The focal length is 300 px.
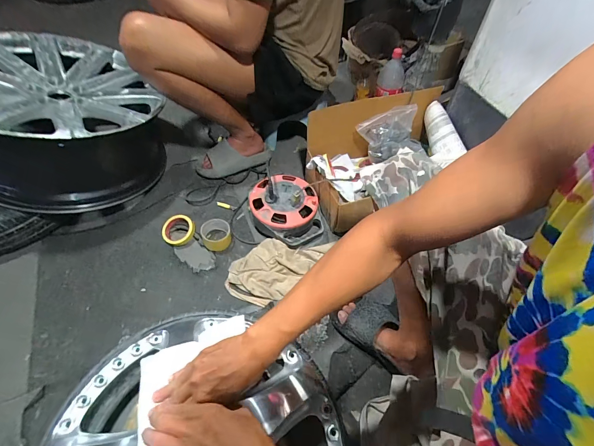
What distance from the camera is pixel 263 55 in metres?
0.800

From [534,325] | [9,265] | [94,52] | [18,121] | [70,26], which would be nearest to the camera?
[534,325]

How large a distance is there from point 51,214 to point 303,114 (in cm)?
82.2

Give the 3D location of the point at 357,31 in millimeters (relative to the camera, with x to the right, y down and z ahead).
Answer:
(248, -782, 1221)

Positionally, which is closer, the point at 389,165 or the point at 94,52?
the point at 389,165

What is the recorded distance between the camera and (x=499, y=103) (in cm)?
76.9

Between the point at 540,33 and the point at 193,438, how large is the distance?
948 millimetres

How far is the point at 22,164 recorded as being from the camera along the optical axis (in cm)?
76.7

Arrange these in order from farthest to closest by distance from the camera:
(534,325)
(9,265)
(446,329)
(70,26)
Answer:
(70,26)
(9,265)
(446,329)
(534,325)

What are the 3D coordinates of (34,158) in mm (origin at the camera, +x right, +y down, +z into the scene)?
(-678, -166, 773)

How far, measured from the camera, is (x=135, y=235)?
3.016 ft

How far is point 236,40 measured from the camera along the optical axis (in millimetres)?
737

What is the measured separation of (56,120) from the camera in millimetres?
751

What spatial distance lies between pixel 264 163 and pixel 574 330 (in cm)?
98.0

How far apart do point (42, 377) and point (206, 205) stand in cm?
59.1

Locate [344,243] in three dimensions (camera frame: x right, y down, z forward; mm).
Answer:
(61, 26, 379)

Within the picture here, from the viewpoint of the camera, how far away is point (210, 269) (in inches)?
33.73

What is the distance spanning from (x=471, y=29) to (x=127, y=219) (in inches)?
54.89

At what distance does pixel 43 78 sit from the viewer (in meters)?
0.887

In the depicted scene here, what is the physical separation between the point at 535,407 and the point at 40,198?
1.094 meters

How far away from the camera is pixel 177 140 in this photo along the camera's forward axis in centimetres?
123.5

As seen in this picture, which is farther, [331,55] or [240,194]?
[240,194]
